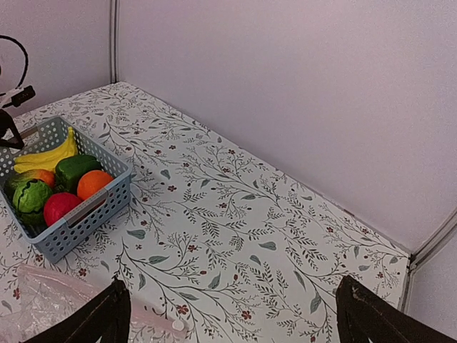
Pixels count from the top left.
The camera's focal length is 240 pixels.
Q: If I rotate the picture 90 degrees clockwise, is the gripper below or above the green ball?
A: below
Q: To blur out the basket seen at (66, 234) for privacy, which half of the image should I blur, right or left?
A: left
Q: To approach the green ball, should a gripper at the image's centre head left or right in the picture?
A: left
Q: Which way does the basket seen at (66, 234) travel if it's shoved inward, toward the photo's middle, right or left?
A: right
